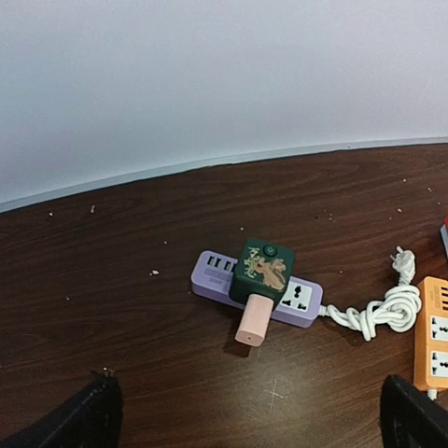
[request] If this shot were displayed unmirrored, unlike a selfie preview, is the orange socket strip at column 434, row 332 on the right or left of the pink plug at column 253, row 321?
[reply] right
[request] Which gripper side, right or left, should face the orange socket strip at column 434, row 332 for a sideways push, as the camera sees it?
[reply] right
[request] Would the purple socket strip at column 301, row 299 get closer to the centre if the camera's view shifted right?
[reply] yes
